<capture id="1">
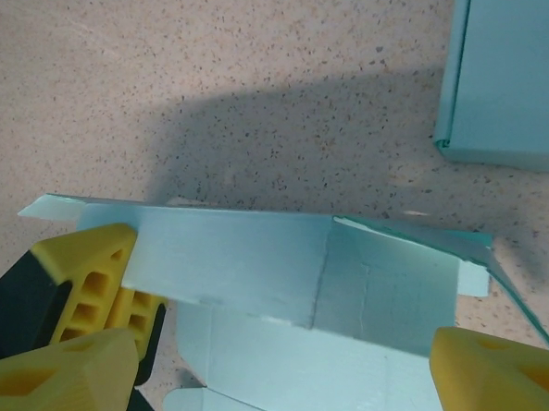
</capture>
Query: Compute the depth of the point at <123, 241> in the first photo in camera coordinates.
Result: Around 15.9 cm.
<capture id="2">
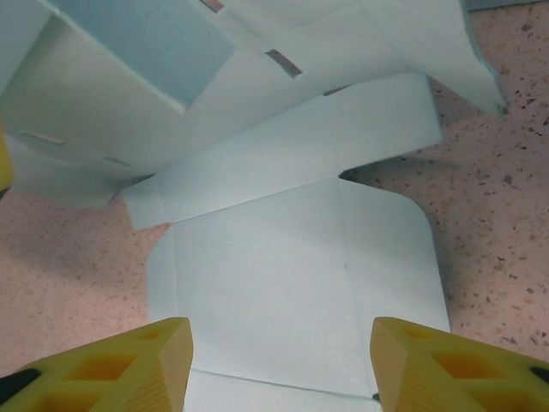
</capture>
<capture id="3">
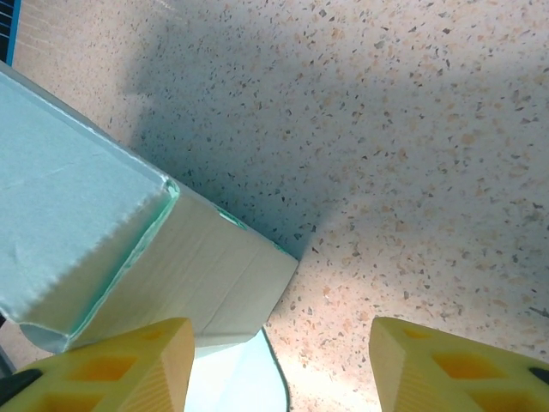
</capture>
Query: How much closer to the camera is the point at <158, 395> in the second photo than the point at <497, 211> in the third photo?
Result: 4.5 cm.
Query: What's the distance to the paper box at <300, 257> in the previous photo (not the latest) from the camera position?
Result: Around 19.0 cm.
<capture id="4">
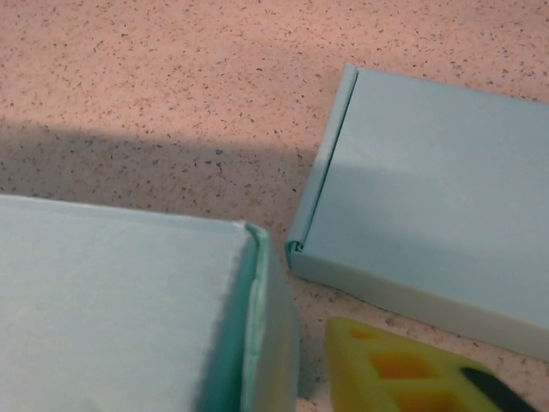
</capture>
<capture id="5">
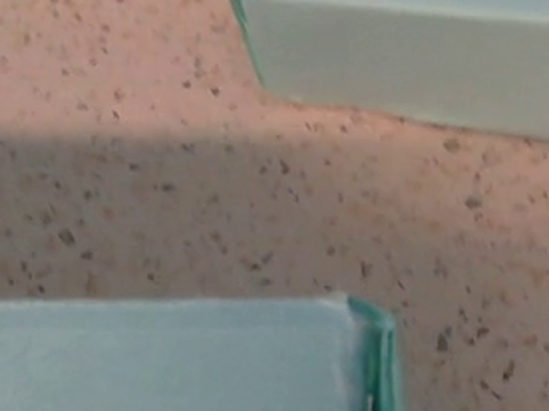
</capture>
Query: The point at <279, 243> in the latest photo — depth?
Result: Around 19.3 cm.
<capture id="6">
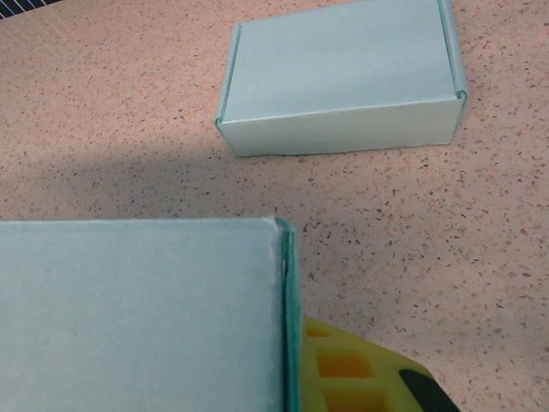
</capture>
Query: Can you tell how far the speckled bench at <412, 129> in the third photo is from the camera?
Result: Around 13.6 cm.
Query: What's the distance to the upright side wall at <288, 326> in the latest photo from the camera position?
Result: Around 5.6 cm.
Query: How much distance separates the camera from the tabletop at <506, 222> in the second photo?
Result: Around 14.4 cm.
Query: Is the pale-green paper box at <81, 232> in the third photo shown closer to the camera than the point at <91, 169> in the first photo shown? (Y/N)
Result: Y.
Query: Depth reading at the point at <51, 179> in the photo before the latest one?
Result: Around 21.3 cm.
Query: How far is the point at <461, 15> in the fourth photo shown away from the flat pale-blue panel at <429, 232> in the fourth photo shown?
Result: Around 19.9 cm.
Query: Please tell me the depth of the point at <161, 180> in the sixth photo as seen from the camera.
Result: Around 26.8 cm.
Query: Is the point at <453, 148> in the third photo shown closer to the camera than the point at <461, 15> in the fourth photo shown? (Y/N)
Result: Y.
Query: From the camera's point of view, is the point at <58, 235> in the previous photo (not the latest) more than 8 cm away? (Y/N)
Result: Y.
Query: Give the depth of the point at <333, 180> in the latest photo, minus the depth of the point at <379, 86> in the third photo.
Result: 8.1 cm.
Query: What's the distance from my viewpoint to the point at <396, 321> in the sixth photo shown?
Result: Around 18.0 cm.
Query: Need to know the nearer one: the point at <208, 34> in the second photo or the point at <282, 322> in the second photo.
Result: The point at <208, 34> in the second photo.
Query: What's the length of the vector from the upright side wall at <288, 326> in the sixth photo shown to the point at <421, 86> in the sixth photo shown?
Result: Around 18.2 cm.
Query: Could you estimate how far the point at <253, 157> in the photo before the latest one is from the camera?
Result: Around 20.6 cm.
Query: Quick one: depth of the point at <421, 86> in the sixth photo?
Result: Around 19.1 cm.
